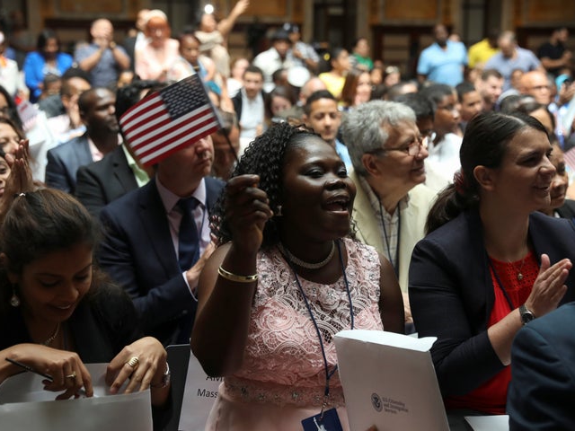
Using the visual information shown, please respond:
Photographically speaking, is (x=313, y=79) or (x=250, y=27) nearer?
(x=313, y=79)

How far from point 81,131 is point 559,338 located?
6.76 m

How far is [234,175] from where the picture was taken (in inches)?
114

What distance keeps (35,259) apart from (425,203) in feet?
7.09

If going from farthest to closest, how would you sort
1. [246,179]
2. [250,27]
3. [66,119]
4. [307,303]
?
[250,27], [66,119], [307,303], [246,179]

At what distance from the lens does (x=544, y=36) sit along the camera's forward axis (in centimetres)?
2068

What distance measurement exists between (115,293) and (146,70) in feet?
25.3

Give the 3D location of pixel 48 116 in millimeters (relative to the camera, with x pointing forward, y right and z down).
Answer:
(9771, -2590, -1074)

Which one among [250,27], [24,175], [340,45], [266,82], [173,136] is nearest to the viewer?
[24,175]

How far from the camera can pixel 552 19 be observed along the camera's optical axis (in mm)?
20634

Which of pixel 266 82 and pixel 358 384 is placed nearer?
pixel 358 384

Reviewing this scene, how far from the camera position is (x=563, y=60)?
17193mm

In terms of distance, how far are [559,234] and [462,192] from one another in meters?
0.35

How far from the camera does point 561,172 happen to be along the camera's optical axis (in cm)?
445

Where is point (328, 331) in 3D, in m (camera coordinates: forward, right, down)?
(2.57, 0.12, 0.33)

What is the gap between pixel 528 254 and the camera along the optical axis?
2.96 meters

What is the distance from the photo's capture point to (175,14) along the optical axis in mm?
19787

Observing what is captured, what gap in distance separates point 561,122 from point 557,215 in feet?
22.8

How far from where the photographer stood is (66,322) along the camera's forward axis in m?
2.75

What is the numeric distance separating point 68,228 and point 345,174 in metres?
0.82

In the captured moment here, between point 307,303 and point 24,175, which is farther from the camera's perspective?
point 24,175

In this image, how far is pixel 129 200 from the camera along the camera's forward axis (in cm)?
386

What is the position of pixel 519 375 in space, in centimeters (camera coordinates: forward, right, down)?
(174, 45, 31)
